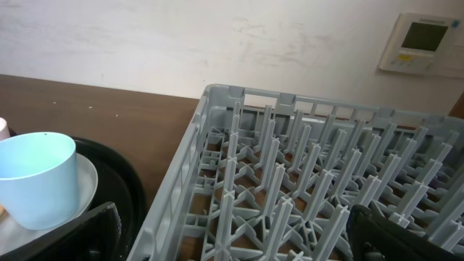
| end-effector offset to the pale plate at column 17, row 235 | 0.22 m to the left / 0.13 m down / 0.10 m forward |
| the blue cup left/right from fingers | 0.17 m to the left |
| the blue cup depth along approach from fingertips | 0.10 m |
